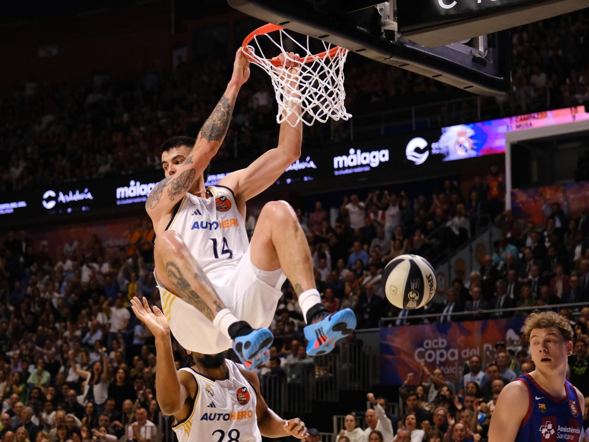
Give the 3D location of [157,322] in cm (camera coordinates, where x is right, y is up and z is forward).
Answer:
(-93, -69, 581)

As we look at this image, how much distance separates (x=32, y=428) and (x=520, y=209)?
926 cm

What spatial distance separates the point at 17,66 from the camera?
26044 mm

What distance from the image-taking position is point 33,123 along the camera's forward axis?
932 inches

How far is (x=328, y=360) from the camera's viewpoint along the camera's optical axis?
13.6 metres

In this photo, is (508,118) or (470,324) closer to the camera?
(470,324)

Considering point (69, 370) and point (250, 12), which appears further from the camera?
point (69, 370)

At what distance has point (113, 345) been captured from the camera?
15.8m

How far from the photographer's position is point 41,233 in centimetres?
2368

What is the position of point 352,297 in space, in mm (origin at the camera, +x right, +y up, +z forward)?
(964, -1280, 14331)

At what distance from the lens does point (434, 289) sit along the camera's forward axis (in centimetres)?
606

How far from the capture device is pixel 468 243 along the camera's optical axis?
15.1 metres

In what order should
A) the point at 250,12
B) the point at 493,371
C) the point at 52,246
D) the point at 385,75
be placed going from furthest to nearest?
the point at 52,246, the point at 385,75, the point at 493,371, the point at 250,12

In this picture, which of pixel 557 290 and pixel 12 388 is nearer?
pixel 557 290

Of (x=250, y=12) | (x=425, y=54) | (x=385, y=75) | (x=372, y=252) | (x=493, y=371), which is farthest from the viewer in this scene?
(x=385, y=75)

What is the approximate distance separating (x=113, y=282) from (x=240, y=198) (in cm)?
1294

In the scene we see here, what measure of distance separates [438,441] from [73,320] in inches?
420

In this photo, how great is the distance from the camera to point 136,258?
740 inches

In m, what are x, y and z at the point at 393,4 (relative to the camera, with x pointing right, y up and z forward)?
(0.60, 1.31, 5.18)

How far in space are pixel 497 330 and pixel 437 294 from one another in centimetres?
179

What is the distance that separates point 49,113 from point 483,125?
12930 millimetres

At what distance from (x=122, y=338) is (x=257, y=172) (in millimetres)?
10550

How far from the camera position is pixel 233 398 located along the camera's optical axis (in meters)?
6.38
